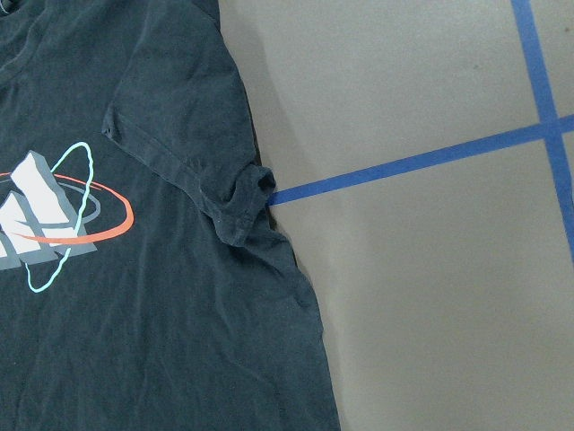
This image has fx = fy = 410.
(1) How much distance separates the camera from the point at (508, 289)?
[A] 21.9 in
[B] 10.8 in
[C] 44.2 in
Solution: [B]
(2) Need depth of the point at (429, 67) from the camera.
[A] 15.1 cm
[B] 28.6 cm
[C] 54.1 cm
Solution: [B]
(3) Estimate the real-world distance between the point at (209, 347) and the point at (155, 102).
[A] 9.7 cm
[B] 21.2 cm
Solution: [B]
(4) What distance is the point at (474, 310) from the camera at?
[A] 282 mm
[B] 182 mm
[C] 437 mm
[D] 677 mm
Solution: [A]
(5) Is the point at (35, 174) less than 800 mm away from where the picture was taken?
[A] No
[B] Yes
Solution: [B]
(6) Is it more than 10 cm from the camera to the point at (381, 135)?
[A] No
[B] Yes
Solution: [B]
